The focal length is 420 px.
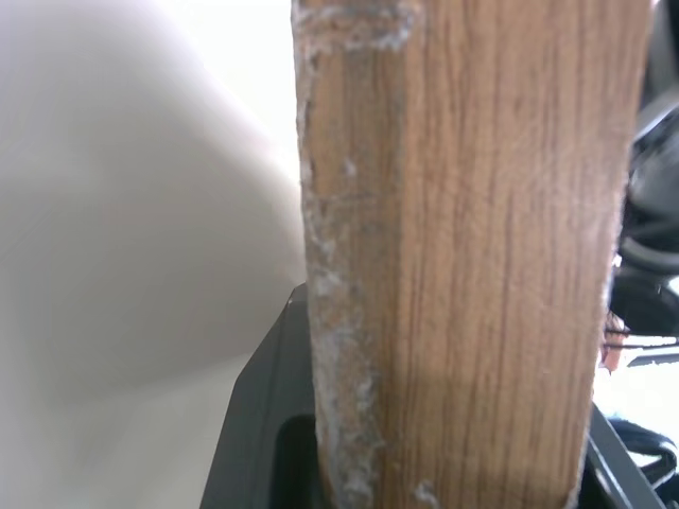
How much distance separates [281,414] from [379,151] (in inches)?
1.54

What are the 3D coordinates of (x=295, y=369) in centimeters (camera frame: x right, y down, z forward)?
(-0.7, 1.8, 6.5)

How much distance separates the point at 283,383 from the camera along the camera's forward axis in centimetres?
6.3

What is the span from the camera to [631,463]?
0.203 feet

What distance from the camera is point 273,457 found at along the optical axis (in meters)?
0.056

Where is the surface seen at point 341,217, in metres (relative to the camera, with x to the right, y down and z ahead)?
(0.000, -0.004, 0.045)

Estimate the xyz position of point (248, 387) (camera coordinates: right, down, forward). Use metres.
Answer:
(-0.014, 0.020, 0.064)

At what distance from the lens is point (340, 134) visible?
0.139 ft

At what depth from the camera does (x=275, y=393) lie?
0.062 meters

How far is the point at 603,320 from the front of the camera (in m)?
0.053

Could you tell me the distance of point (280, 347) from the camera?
0.227 feet

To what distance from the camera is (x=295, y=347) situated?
2.70 inches

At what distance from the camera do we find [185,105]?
0.147m
